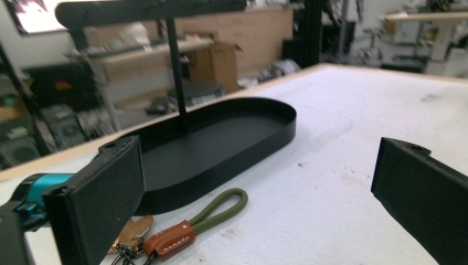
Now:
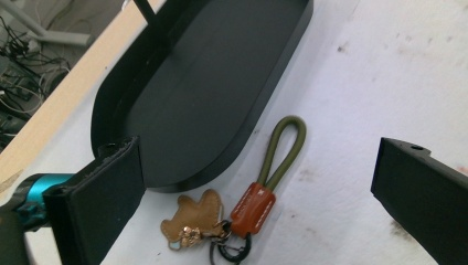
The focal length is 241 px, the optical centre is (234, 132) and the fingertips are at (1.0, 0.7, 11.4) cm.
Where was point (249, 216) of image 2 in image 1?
[163, 239]
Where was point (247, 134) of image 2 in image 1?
[202, 192]
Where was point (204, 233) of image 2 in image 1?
[121, 243]
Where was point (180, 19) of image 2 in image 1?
[203, 124]
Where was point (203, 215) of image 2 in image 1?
[130, 230]
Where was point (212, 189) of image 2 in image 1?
[151, 216]
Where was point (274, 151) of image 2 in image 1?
[213, 207]
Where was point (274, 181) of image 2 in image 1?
[200, 225]
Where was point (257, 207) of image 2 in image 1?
[175, 237]
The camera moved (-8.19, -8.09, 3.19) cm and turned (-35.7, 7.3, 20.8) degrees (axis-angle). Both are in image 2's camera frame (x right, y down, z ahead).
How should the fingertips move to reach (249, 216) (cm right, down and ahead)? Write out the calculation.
Same point in image 1: (163, 239)
Lens distortion: small
Corrected for the turn = (163, 239) rotated by (35.7, -7.3, -20.8) degrees = (151, 108)
Shift in y = 108 − 216 = -108 px
Pixels from centre = 108 − 132 = -24 px
Depth = (focal length × move down − pixels from centre × move ahead) ÷ shift = (241 × (-8.09) − (-24) × 3.19) ÷ (-108) = (-1949.69 − (-76.56)) ÷ (-108) = -1873.13 ÷ (-108) = 17.3 cm
Right of the camera = (x − centre x) × depth ÷ focal length = (249 − 234) × 17.3 ÷ 241 = 1.1 cm
Down from the camera = (y − centre y) × depth ÷ focal length = (216 − 132) × 17.3 ÷ 241 = 6.0 cm
From the fingertips = (right, down, depth) − fingertips = (1.1, 6.0, 17.3) − (1.0, 0.7, 11.4) = (0.1, 5.3, 5.9) cm
Would closing now pinch that exact spot? no
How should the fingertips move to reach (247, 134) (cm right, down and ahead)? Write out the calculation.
Same point in image 1: (202, 192)
Lens distortion: small
Corrected for the turn = (202, 192) rotated by (35.7, -7.3, -20.8) degrees = (164, 53)
Shift in x = 164 − 247 = -83 px
Pixels from centre = 164 − 234 = -70 px
Depth = (focal length × move right − pixels from centre × move ahead) ÷ shift = (241 × (-8.19) − (-70) × 3.19) ÷ (-83) = (-1973.79 − (-223.3)) ÷ (-83) = -1750.49 ÷ (-83) = 21.1 cm
Right of the camera = (x − centre x) × depth ÷ focal length = (247 − 234) × 21.1 ÷ 241 = 1.1 cm
Down from the camera = (y − centre y) × depth ÷ focal length = (134 − 132) × 21.1 ÷ 241 = 0.2 cm
From the fingertips = (right, down, depth) − fingertips = (1.1, 0.2, 21.1) − (1.0, 0.7, 11.4) = (0.1, -0.5, 9.7) cm
Would closing now pinch that exact spot? no
